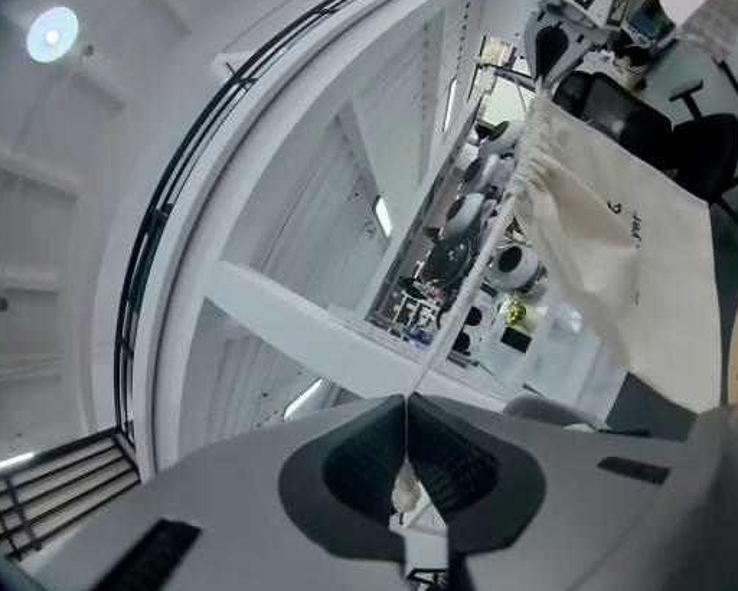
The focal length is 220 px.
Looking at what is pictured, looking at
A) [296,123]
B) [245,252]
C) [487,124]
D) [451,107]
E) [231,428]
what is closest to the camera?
[296,123]

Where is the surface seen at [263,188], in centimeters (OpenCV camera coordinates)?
(-59.5, -57.8, 109.0)

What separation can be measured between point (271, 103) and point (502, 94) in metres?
5.00

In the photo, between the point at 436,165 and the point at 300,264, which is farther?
the point at 300,264

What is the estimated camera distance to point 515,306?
94.6cm

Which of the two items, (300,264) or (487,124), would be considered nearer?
(487,124)

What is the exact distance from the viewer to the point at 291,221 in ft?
6.04

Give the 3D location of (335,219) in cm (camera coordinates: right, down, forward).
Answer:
(-40.9, -88.0, 248.0)

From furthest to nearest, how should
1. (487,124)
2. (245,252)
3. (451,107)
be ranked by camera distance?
(451,107) → (487,124) → (245,252)

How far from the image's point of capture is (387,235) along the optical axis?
11.361 ft

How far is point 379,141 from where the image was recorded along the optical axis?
2.38 metres

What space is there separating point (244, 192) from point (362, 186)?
6.086ft

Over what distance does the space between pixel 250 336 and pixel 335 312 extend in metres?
1.46

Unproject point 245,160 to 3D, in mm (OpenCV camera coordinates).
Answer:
(-711, -737, 1046)

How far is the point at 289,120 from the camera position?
1.01 meters

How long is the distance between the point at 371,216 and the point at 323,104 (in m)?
2.00

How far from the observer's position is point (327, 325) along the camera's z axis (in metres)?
0.94

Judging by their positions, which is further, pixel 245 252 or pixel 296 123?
pixel 245 252

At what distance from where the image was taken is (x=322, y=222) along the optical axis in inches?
90.16

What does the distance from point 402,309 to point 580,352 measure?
4909mm

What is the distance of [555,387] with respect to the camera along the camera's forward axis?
3.243 feet

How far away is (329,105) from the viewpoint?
43.63 inches

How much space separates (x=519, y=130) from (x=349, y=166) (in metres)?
1.70
